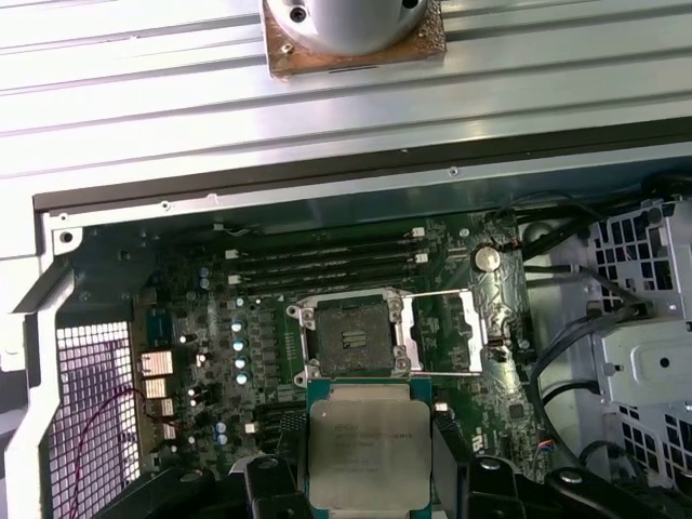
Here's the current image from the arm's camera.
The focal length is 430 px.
Operator: Judging from the image, how far is the surface at (315, 370) from the surface at (125, 255) in mm? Just the number.
Robot: 161
Operator: How far apart, point to point, are the surface at (159, 138) and the cpu cover at pixel (443, 330) in mm? Just the number.
Robot: 301
Operator: Range to the surface at (533, 164) in mm? Just the number.
Robot: 201
Operator: What's the range from the camera to the cpu cover at pixel (443, 330) in mm? Just the number.
Robot: 344
Operator: What's the distance between the surface at (533, 164) and the surface at (68, 327) in mm? Just the number.
Robot: 267
Operator: How far into the scene is the surface at (159, 138), counting from the camera in mm? Just the number.
Robot: 386
